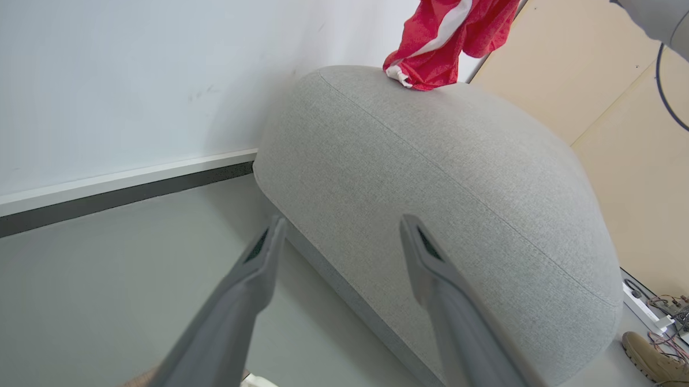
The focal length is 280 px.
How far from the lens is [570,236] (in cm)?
33.3

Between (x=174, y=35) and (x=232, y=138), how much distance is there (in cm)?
23.0

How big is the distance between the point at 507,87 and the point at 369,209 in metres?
1.403

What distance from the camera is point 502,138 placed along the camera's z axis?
0.443 meters

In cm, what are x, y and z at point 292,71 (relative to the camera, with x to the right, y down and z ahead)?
(-10.7, -25.0, 57.7)

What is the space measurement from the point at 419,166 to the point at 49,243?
1.744ft

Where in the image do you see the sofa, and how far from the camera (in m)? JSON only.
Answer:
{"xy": [428, 183], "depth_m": 0.350}

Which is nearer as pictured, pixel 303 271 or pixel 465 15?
pixel 465 15

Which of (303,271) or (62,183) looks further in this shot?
(303,271)

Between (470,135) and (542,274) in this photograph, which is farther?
(470,135)

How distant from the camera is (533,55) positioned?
1331mm

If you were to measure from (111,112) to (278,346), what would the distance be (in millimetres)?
414

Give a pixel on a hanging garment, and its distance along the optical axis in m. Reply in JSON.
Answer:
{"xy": [450, 39], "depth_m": 0.397}

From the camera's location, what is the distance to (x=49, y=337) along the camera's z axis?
30.1 centimetres

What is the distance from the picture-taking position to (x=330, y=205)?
0.416 m

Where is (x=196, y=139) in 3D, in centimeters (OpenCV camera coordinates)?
(-27.3, -10.0, 50.9)

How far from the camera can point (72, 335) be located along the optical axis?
1.028 ft

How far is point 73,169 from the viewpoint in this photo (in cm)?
37.8

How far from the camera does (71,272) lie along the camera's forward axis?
1.187 feet

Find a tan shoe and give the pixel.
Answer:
(653, 356)
